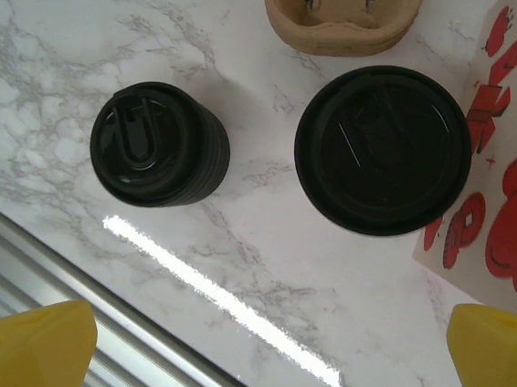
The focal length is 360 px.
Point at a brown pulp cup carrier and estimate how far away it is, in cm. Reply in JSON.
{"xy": [331, 7], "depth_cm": 28.2}
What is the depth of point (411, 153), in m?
0.169
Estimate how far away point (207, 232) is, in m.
0.305
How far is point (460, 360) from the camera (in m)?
0.088
